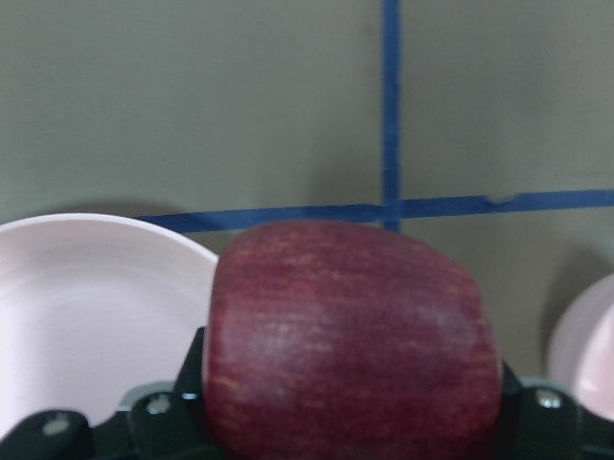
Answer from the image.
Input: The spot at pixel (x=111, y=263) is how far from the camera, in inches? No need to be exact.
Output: 9 inches
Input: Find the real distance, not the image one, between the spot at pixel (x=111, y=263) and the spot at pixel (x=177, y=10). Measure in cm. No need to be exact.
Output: 12 centimeters
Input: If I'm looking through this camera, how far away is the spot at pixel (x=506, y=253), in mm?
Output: 282 millimeters
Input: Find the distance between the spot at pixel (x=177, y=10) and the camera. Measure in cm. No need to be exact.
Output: 24 centimeters
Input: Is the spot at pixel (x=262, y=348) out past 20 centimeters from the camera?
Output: no
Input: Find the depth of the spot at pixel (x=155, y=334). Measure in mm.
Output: 250 millimeters
